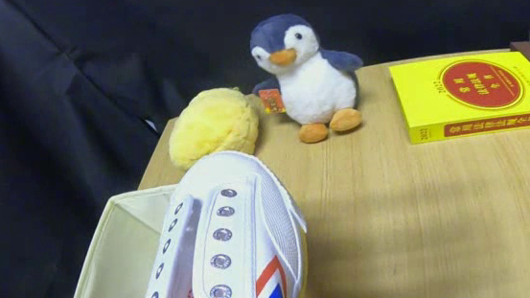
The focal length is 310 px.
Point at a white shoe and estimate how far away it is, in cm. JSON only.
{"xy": [223, 261], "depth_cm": 14.4}
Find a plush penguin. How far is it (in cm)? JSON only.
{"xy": [306, 77], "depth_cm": 42.3}
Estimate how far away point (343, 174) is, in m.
0.437
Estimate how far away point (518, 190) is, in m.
0.310
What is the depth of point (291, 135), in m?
0.528
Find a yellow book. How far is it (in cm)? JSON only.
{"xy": [476, 94], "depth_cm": 37.3}
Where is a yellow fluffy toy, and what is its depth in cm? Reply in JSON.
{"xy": [213, 126], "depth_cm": 45.9}
